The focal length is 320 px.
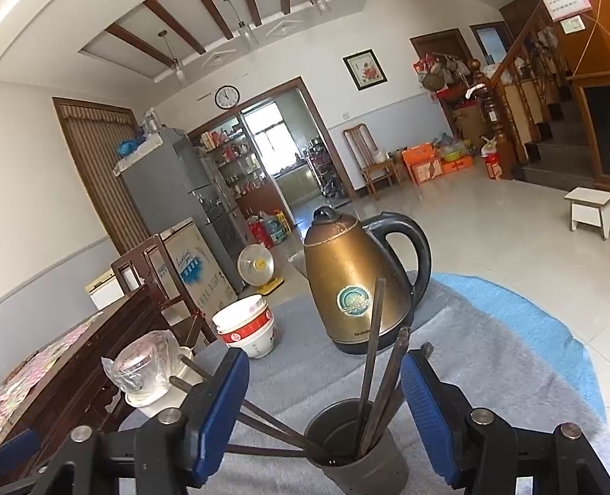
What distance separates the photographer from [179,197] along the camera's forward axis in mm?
2835

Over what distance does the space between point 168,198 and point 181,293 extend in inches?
60.62

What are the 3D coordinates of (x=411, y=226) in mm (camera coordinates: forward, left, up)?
(483, -167, 35)

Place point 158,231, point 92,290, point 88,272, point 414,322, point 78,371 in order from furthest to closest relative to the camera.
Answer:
point 158,231
point 88,272
point 92,290
point 78,371
point 414,322

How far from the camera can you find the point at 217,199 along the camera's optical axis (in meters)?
3.488

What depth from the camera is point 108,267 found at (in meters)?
2.173

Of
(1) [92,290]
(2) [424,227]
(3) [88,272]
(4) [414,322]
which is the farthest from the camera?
(2) [424,227]

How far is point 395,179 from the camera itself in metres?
4.436

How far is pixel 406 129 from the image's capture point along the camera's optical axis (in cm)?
437.0

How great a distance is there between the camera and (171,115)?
166.62 inches

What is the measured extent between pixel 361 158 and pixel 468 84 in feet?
7.391

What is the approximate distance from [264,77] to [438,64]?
2.619 metres

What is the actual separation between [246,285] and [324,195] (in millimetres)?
2440

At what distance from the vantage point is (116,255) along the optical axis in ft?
7.598

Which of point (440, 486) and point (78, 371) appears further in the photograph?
point (78, 371)

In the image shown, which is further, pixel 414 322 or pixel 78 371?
pixel 78 371

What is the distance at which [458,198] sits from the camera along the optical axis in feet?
9.241

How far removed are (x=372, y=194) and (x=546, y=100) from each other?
2.757 metres

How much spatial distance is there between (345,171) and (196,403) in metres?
4.691

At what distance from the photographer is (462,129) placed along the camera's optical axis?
416.9 cm

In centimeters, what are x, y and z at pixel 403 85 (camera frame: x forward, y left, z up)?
(420.2, -143.3, 246.0)

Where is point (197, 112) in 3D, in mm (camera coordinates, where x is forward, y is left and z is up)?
(4268, 1605, 2019)
